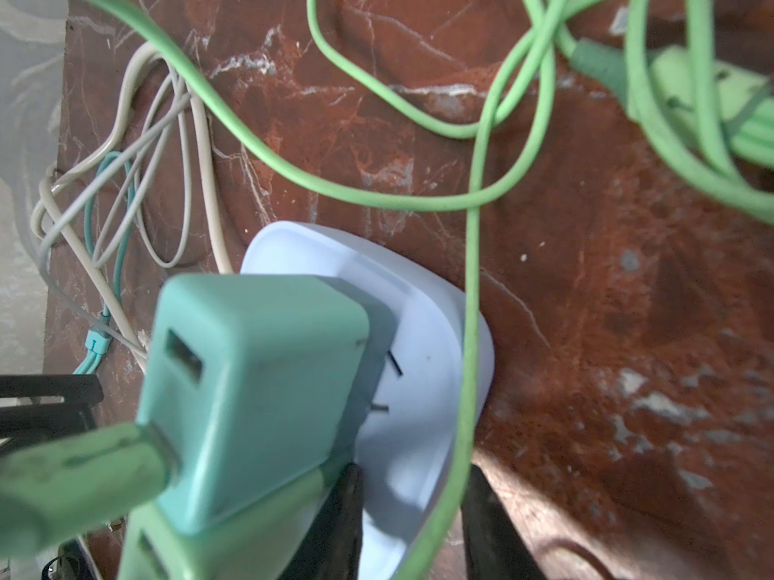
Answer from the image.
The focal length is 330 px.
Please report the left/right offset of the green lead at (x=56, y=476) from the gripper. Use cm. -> left 4.9 cm
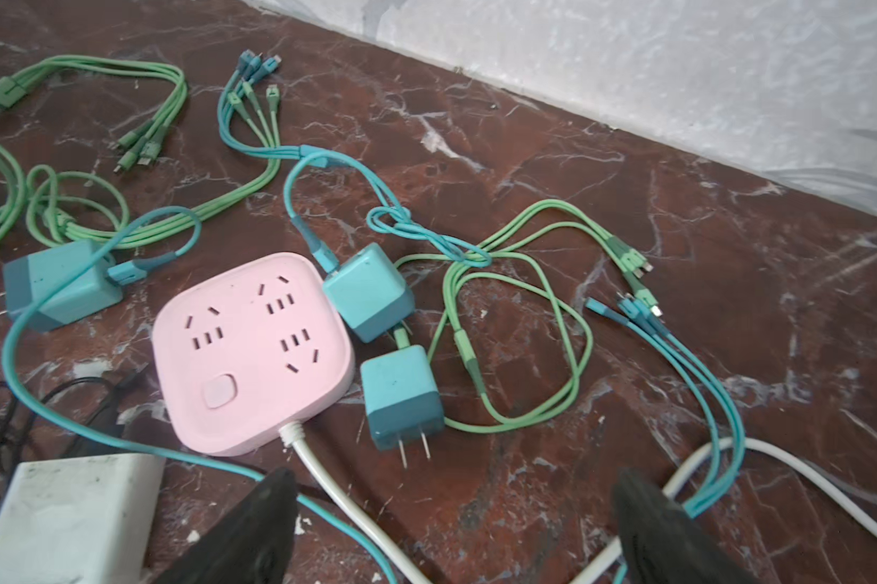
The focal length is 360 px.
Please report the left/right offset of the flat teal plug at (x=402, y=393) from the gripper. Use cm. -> left 2.5 cm
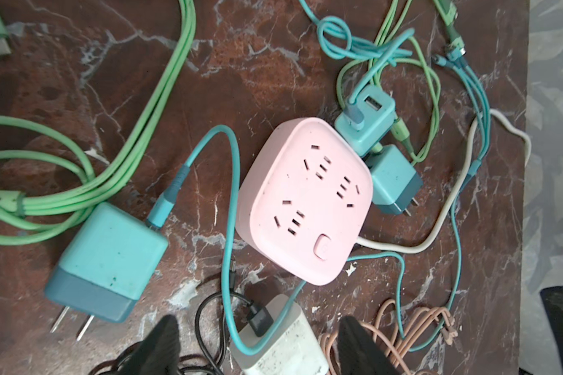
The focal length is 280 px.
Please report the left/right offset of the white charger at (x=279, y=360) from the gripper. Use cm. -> right 1.5 cm
